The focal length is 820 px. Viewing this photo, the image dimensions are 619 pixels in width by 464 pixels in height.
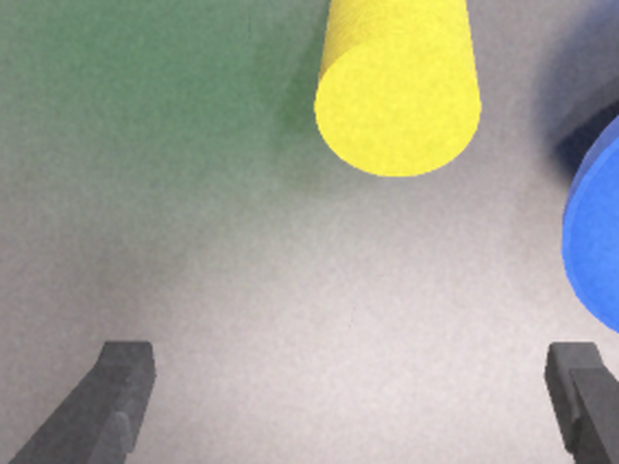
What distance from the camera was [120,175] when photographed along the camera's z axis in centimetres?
34.1

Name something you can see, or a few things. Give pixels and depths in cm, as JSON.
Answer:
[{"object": "cylinder", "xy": [397, 57], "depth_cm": 21.0}]

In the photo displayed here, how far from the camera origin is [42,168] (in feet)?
1.12

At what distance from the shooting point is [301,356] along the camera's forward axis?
1.336 feet

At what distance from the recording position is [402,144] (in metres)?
0.23

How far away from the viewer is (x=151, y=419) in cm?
45.1

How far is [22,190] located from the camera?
0.35 meters

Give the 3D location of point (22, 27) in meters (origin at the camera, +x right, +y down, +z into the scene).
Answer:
(-0.104, -0.075, 0.299)

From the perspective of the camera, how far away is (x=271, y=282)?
1.231ft

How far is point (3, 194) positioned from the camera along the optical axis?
35.4 cm
